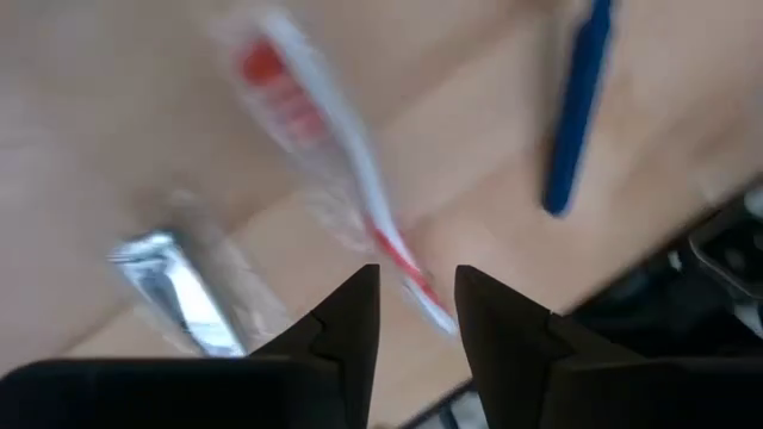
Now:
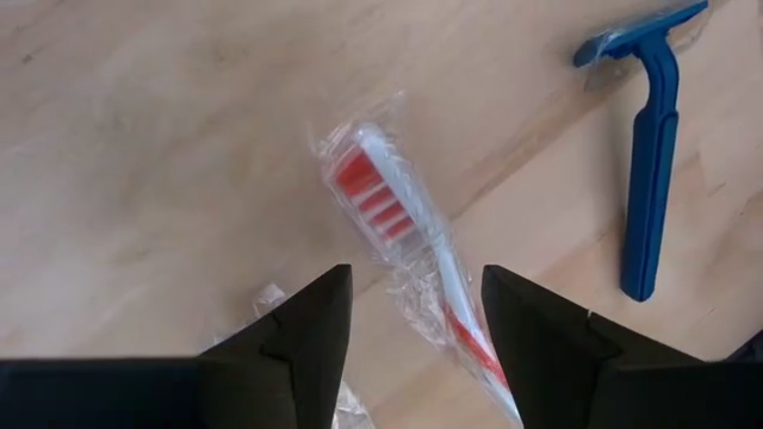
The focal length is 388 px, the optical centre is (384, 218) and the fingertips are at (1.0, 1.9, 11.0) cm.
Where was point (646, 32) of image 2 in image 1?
out of view
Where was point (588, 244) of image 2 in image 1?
[513, 162]
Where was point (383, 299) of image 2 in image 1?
[300, 206]
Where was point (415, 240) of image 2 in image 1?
[332, 145]
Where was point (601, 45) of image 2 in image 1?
out of view
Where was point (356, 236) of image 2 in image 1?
[267, 136]
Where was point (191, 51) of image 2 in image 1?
out of view
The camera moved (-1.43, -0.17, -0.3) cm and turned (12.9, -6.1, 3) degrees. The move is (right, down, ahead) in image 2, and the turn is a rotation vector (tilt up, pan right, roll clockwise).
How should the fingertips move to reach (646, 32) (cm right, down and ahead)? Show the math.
Same point in image 1: out of view, so can't triangulate
Depth: about 11.7 cm
Right of the camera = (x - centre x) * depth / focal length = (646 - 384) * 11.7 / 388 = 7.9 cm
Down from the camera = (y - centre y) * depth / focal length = (32 - 218) * 11.7 / 388 = -5.6 cm
Offset = (right, down, depth) - fingertips = (7.9, -5.6, 11.7) - (1.0, 1.9, 11.0) = (6.9, -7.5, 0.7) cm
Between the fingers? no
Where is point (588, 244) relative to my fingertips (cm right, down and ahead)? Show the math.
Same point in image 1: (513, 162)
Lens distortion: small
Without the rotation = (513, 162) rotated by (-12.9, 6.1, -3) degrees = (558, 241)
Parallax in x = 558 - 588 = -30 px
Pixels from centre = 558 - 384 = 174 px
Depth = (focal length * move right - pixels from centre * move ahead) / parallax = (388 * (-1.43) - 174 * (-0.3)) / (-30) = (-554.84 - (-52.2)) / (-30) = -502.64 / (-30) = 16.8 cm
Right of the camera = (x - centre x) * depth / focal length = (588 - 384) * 16.8 / 388 = 8.8 cm
Down from the camera = (y - centre y) * depth / focal length = (244 - 218) * 16.8 / 388 = 1.1 cm
Offset = (right, down, depth) - fingertips = (8.8, 1.1, 16.8) - (1.0, 1.9, 11.0) = (7.8, -0.8, 5.8) cm
Between the fingers? no
